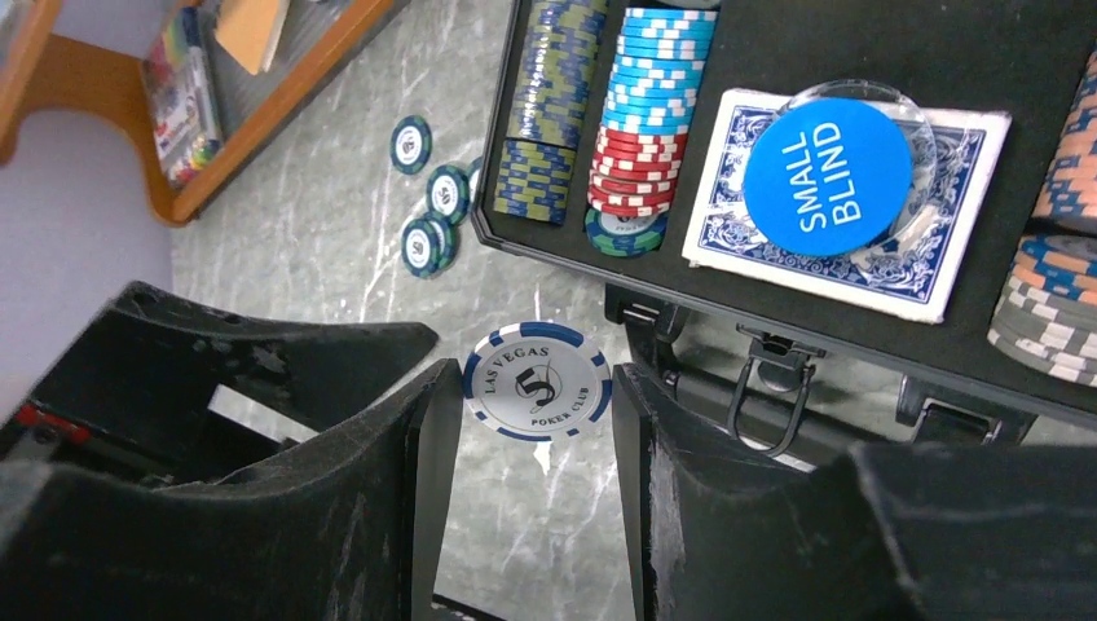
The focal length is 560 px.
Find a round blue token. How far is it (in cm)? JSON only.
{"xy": [828, 177], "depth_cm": 17.8}
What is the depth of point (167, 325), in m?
0.207
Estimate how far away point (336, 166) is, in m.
0.443
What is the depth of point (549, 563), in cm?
34.1
